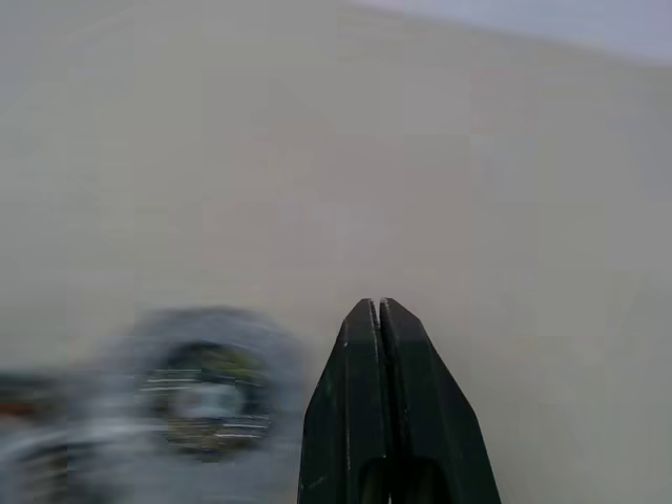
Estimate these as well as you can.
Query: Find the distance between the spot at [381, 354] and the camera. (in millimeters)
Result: 78
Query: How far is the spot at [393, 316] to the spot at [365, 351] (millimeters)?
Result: 13
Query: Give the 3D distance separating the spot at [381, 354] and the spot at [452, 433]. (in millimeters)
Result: 19
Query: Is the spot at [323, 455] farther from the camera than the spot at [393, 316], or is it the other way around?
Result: spot at [393, 316]
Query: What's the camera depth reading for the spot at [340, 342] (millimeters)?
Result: 79
